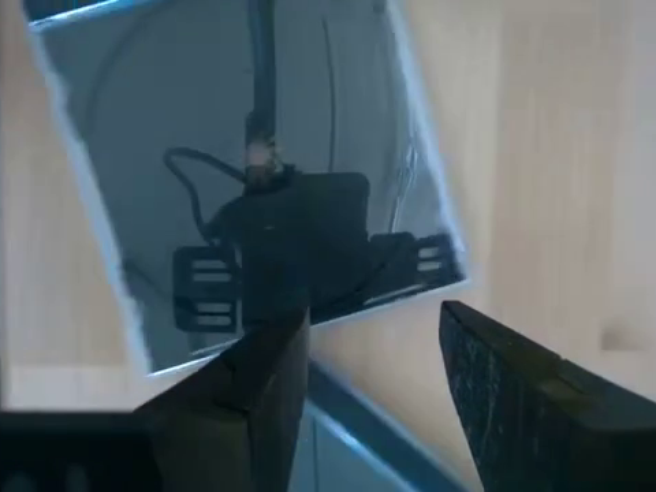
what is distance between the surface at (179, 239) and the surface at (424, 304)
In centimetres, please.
Around 9 cm.
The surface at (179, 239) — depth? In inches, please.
Its depth is about 6 in.
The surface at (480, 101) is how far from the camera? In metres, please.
It's 0.16 m away.
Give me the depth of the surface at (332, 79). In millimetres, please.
Estimated at 160 mm.
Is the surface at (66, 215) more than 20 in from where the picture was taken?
no
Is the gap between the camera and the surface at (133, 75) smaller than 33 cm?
yes
